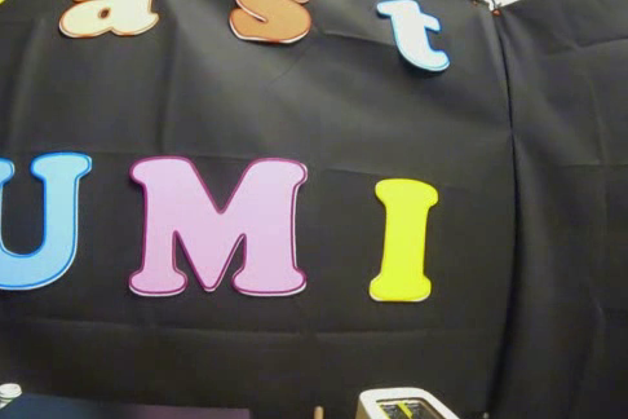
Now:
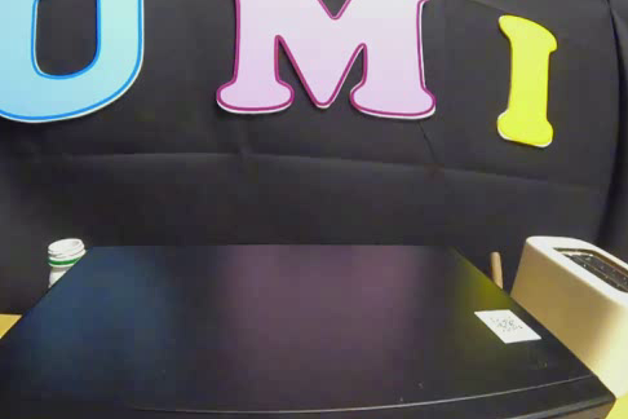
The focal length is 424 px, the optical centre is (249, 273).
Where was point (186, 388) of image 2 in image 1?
out of view
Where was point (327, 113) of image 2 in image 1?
[214, 294]
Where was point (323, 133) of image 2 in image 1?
[212, 310]
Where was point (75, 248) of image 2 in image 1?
[14, 391]
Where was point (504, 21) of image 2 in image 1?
[381, 187]
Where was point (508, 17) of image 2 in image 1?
[386, 181]
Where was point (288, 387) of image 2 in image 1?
out of view
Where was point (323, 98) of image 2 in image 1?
[210, 283]
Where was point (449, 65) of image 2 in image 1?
[321, 242]
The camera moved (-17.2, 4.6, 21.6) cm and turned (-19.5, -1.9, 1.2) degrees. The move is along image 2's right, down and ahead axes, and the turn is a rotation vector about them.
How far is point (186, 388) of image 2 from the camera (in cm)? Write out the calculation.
Same point in image 1: out of view, so can't triangulate
Estimated depth ≈ 17.6 cm
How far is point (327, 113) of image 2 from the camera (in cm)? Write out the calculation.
Same point in image 1: (214, 294)
Lens distortion: too large to triangulate
Estimated depth ≈ 62.4 cm
